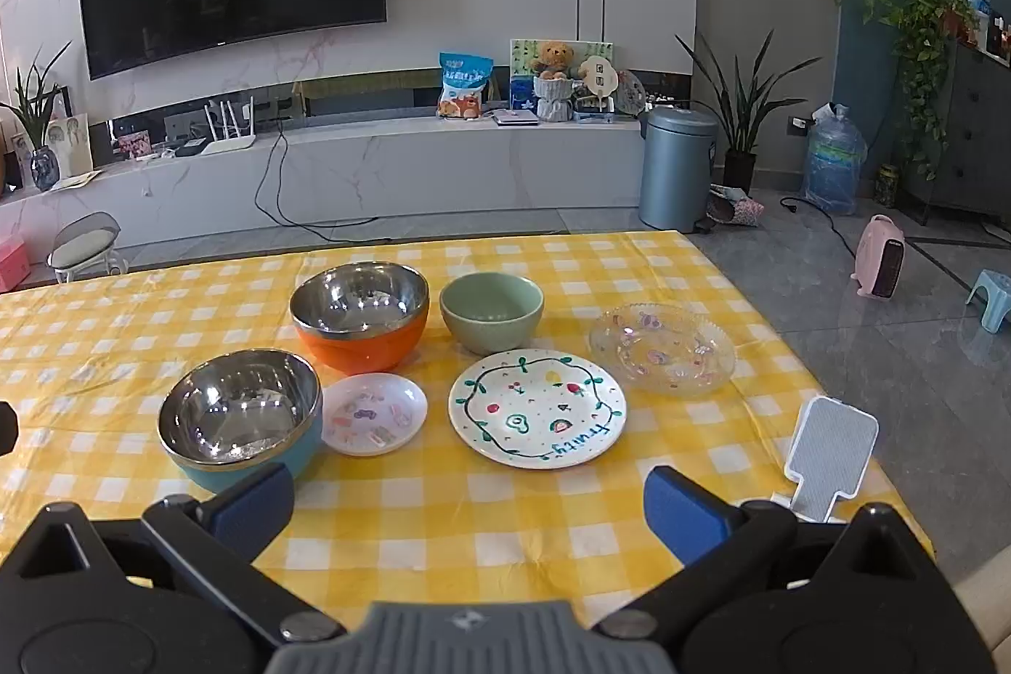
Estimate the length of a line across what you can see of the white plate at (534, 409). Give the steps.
Actual span ≈ 14.8 cm
Edges: (449, 408), (626, 408)
Span in pixels = 626 - 449 = 177 px
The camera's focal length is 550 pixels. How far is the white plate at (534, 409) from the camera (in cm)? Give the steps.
Distance from the camera = focal length · actual span / span in pixels = 550 · 14.8 / 177 = 46.0 cm
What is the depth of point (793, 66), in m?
1.862
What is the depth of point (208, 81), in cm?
178.5
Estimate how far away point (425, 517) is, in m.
0.371
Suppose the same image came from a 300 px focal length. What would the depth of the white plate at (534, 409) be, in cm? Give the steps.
Distance from the camera = focal length · actual span / span in pixels = 300 · 14.8 / 177 = 25.1 cm
